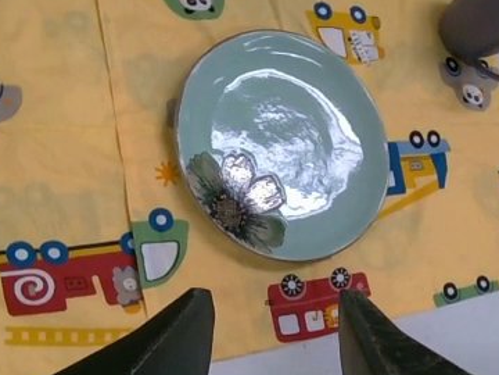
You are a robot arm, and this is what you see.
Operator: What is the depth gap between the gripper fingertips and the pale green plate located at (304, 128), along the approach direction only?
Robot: Estimated 29.2 cm.
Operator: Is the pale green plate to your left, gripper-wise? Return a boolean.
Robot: false
